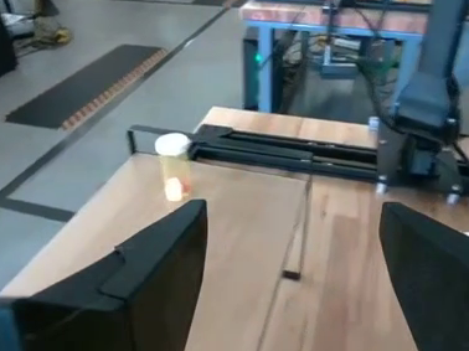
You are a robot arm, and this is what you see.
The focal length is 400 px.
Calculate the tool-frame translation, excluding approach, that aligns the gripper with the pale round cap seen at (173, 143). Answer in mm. left by 95 millimetres; down by 62 millimetres
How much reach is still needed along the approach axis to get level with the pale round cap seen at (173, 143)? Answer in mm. 246 millimetres
